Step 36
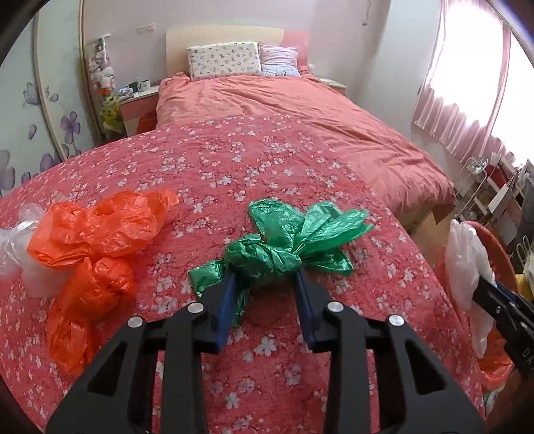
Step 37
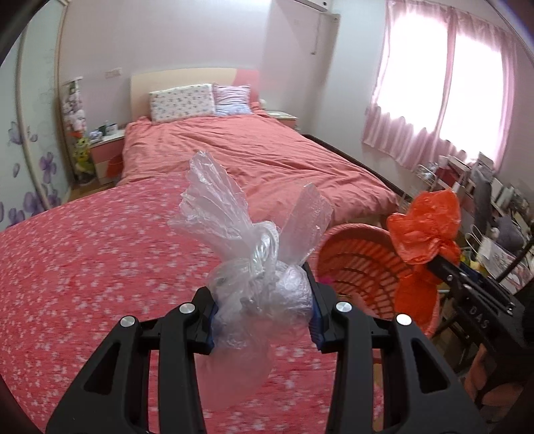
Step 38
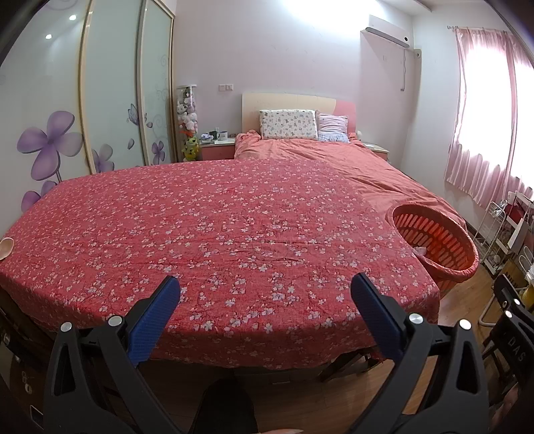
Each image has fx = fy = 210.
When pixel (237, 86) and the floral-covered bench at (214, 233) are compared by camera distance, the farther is pixel (237, 86).
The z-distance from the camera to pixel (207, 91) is 2.137 meters.
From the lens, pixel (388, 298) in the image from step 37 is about 0.405 meters away.
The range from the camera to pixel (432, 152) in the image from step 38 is 2.135 meters.
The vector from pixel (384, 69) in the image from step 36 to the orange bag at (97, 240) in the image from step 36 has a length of 3.244 meters.
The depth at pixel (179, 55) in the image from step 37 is 1.556 meters.
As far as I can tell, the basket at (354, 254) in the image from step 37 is 0.437 meters from the camera.
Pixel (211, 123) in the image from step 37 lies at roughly 1.710 meters from the camera.
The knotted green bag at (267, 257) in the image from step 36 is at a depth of 0.109 meters.
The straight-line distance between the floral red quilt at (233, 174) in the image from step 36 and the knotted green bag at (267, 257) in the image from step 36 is 0.120 meters.
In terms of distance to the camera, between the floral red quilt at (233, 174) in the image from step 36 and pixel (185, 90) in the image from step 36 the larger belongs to pixel (185, 90) in the image from step 36.
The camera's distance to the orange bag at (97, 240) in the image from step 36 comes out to 0.101 meters.
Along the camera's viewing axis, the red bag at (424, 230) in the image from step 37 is 0.149 meters out.
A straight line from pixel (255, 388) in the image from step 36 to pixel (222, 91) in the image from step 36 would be 1.542 meters long.
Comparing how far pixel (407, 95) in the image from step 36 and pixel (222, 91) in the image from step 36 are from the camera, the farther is pixel (407, 95) in the image from step 36.
